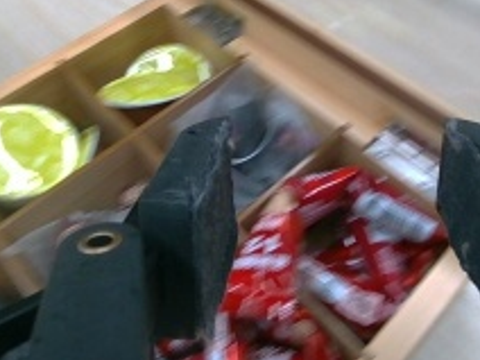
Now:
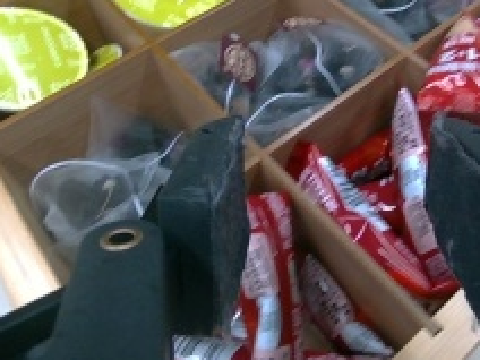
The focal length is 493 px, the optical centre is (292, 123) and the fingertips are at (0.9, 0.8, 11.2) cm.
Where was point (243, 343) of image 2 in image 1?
out of view
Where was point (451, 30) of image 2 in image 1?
[270, 204]
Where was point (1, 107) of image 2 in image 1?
out of view
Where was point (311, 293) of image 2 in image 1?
out of view
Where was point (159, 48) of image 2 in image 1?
out of view
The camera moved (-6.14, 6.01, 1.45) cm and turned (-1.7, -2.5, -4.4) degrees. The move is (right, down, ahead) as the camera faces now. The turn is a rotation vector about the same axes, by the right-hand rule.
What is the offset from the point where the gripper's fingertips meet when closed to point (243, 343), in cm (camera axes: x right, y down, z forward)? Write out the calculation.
In image 1: out of view, so can't triangulate
Depth ≈ 15.7 cm
Right of the camera = (x − centre x) × depth / focal length = (243 − 292) × 15.7 / 493 = -1.6 cm
Down from the camera = (y − centre y) × depth / focal length = (343 − 123) × 15.7 / 493 = 7.0 cm
From the fingertips = (right, down, depth) − fingertips = (-1.6, 7.0, 15.7) − (0.9, 0.8, 11.2) = (-2.5, 6.2, 4.5) cm
If I closed now, would that point be between the fingertips? no
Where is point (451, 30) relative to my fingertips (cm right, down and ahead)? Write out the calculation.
In image 1: (270, 204)
Lens distortion: small
Corrected for the turn = (270, 204) rotated by (1.7, 2.5, 4.4) degrees = (286, 188)
Disparity in x = 286 − 451 = -165 px
Pixels from centre = 286 − 292 = -6 px
Depth = (focal length × move right − pixels from centre × move ahead) / disparity = (493 × (-6.14) − (-6) × 1.45) / (-165) = (-3027.02 − (-8.7)) / (-165) = -3018.32 / (-165) = 18.3 cm
Right of the camera = (x − centre x) × depth / focal length = (451 − 292) × 18.3 / 493 = 5.9 cm
Down from the camera = (y − centre y) × depth / focal length = (30 − 123) × 18.3 / 493 = -3.5 cm
From the fingertips = (right, down, depth) − fingertips = (5.9, -3.5, 18.3) − (0.9, 0.8, 11.2) = (5.0, -4.3, 7.1) cm
If I closed now, would that point be between the fingertips? no
